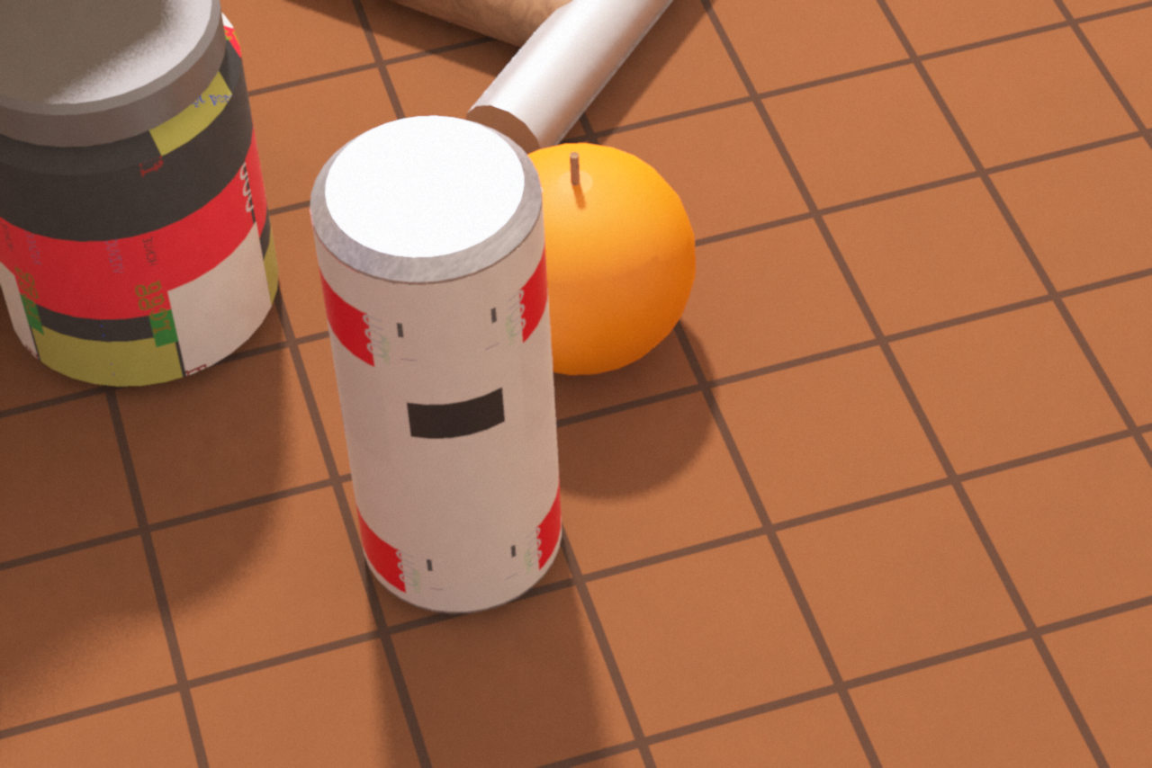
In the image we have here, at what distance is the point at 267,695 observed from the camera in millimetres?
657

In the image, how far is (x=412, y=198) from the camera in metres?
0.582

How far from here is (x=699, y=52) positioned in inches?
31.87

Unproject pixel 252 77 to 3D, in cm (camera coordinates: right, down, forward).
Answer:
(-10.2, -9.6, 80.8)

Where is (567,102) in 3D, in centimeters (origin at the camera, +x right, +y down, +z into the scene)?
(-0.3, -8.4, 76.9)

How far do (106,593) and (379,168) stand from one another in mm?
159

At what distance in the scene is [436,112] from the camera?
79.5 cm

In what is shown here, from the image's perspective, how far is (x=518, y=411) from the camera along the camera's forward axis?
617mm

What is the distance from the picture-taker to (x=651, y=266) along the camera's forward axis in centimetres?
68.6

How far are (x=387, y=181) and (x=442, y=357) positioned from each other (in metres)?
0.042

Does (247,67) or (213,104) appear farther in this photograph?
(247,67)

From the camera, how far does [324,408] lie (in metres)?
0.719

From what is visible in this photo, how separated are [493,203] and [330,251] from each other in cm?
3.8

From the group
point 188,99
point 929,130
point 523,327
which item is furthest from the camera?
point 929,130

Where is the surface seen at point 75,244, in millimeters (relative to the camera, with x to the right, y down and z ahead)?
(-131, -37, 675)

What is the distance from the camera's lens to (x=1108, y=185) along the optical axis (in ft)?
2.512

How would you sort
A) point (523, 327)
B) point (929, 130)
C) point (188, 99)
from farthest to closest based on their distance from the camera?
point (929, 130) → point (188, 99) → point (523, 327)

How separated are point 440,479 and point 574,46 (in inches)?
7.84

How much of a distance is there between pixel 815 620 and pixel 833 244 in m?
0.135

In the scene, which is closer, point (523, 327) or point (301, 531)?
point (523, 327)

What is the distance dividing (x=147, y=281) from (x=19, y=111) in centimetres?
6.4

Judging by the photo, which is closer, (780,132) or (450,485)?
(450,485)

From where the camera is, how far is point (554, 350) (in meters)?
0.693
